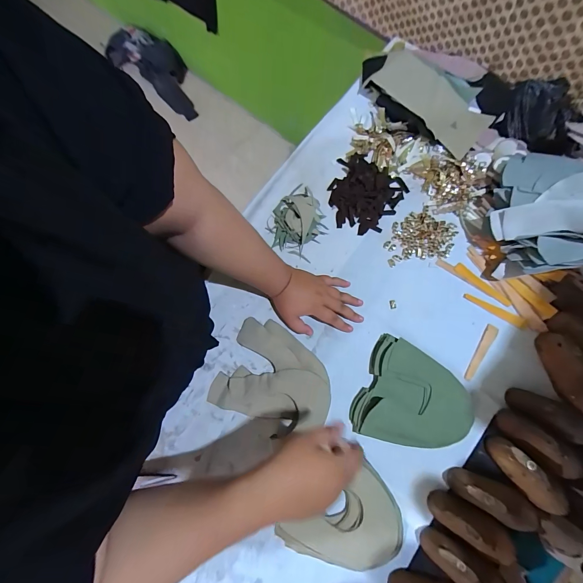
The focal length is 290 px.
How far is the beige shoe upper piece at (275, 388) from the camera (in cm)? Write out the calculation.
Endpoints: (216, 376), (329, 409)
Physical size ≈ 20.8 cm
Size in pixels = √((329 - 216)² + (409 - 376)²) = 118 px
Distance = focal length × physical size / size in pixels = 290 × 20.8 / 118 = 51.1 cm
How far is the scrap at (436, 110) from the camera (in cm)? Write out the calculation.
Endpoints: (384, 63), (480, 138)
Physical size ≈ 27.0 cm
Size in pixels = √((480 - 384)² + (138 - 63)²) = 122 px
Distance = focal length × physical size / size in pixels = 290 × 27.0 / 122 = 64.2 cm
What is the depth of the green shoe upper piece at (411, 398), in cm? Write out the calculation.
Endpoints: (362, 387), (470, 430)
Physical size ≈ 19.5 cm
Size in pixels = √((470 - 362)² + (430 - 387)²) = 116 px
Distance = focal length × physical size / size in pixels = 290 × 19.5 / 116 = 48.8 cm
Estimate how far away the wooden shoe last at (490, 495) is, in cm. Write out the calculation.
Endpoints: (445, 470), (538, 528)
Physical size ≈ 16.4 cm
Size in pixels = √((538 - 445)² + (528 - 470)²) = 110 px
Distance = focal length × physical size / size in pixels = 290 × 16.4 / 110 = 43.2 cm
